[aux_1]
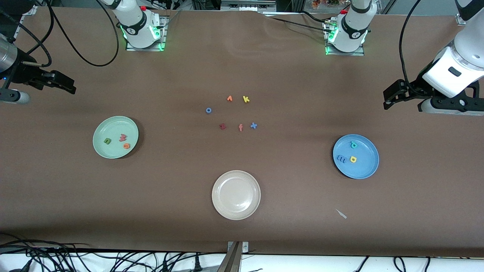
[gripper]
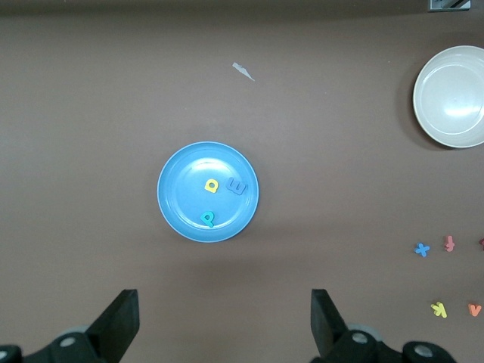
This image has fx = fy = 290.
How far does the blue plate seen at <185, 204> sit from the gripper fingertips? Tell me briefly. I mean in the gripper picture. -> 17.2 inches in a straight line.
